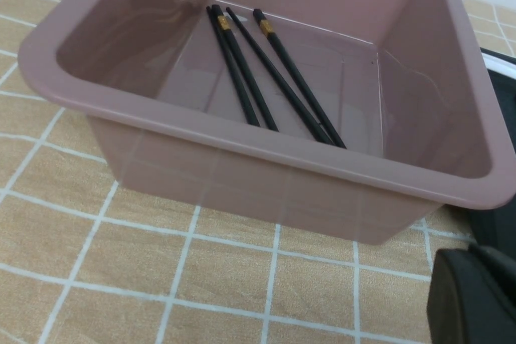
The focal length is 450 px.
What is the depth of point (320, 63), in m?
0.395
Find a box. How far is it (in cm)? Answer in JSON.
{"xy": [289, 143], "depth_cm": 18.8}
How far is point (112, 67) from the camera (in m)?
0.247
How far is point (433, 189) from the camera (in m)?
0.195
